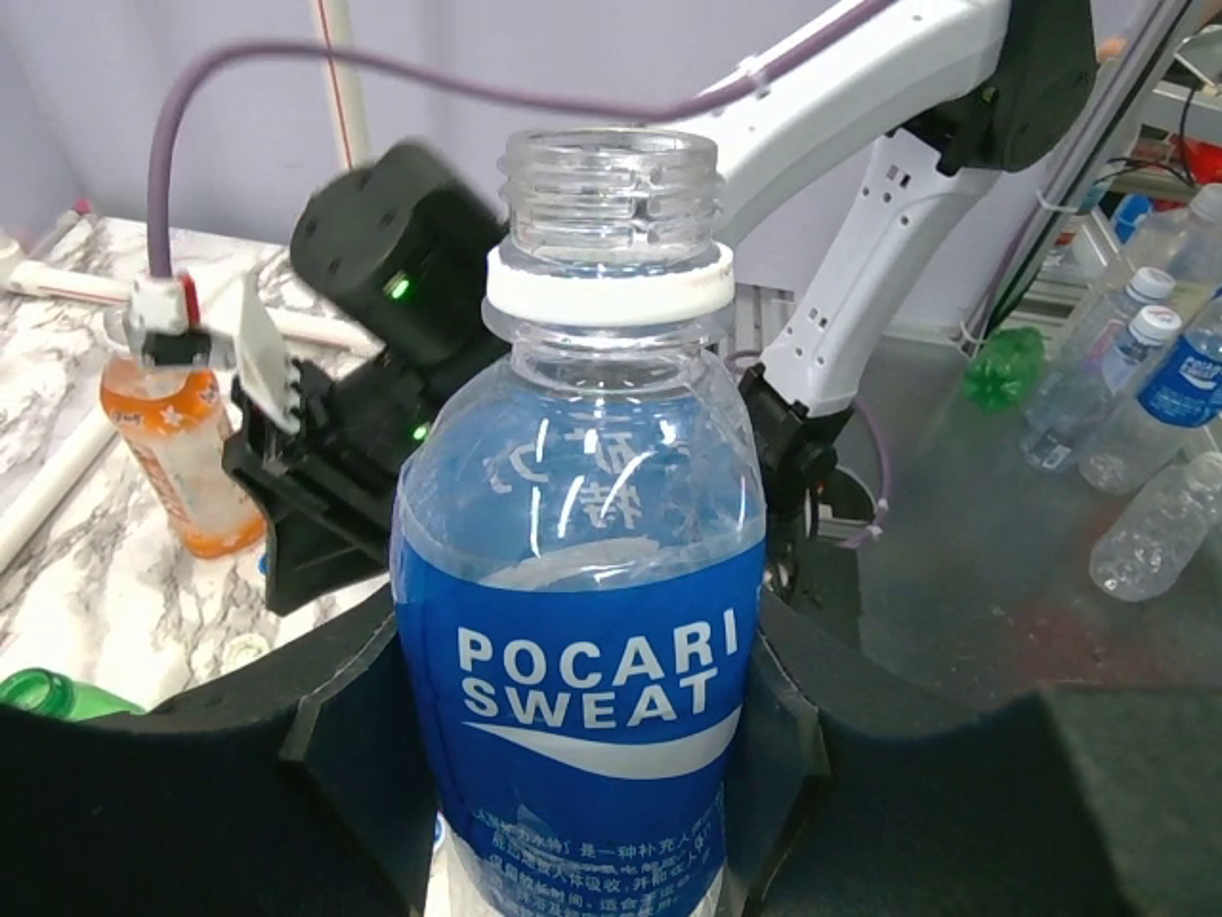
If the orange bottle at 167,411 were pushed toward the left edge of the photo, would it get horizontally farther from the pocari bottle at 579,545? yes
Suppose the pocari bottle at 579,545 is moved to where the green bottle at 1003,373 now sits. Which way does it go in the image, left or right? right
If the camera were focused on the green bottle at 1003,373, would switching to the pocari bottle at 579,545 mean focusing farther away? no
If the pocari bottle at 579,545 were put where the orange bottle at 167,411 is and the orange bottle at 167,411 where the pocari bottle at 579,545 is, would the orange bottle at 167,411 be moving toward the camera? yes
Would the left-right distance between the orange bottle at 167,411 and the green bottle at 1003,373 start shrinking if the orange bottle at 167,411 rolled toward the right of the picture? yes
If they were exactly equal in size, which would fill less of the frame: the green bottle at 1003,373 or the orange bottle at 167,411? the green bottle
